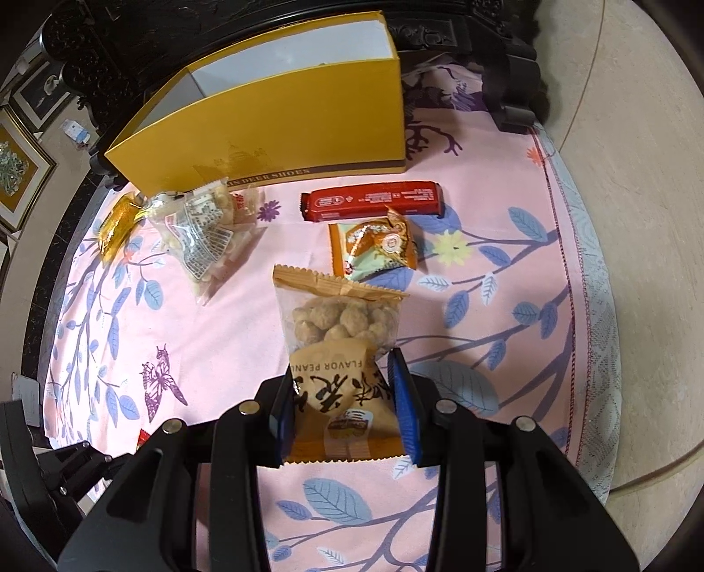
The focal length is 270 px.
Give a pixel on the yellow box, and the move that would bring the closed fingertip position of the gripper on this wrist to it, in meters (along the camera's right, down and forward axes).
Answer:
[273, 128], offset (-0.064, -0.169, 0.062)

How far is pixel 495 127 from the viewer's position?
0.829ft

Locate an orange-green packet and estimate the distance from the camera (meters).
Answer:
(374, 249), 0.198 meters

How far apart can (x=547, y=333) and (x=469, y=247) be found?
3.70 inches

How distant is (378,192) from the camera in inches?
8.51

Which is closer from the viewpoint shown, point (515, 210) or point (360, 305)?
point (360, 305)

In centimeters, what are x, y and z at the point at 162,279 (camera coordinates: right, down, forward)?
(-20.3, -0.9, 24.4)

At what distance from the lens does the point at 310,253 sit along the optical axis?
221mm

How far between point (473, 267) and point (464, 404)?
10.2 cm

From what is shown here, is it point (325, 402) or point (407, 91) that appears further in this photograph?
point (407, 91)

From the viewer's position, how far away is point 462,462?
53 millimetres

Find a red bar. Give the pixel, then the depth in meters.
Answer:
(372, 200), 0.215 meters

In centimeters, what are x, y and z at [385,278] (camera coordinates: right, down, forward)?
(2.7, -0.7, 20.2)

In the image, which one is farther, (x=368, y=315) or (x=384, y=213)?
(x=384, y=213)

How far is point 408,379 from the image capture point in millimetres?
89

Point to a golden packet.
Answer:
(117, 222)

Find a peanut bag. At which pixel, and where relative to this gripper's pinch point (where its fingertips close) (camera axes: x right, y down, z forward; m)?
[343,317], offset (-0.003, -0.025, -0.024)

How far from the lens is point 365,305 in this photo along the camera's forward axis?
0.365ft

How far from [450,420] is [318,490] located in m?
0.14

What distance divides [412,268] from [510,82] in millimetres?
241

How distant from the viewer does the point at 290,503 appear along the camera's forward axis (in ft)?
0.48

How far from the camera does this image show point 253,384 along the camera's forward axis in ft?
0.61
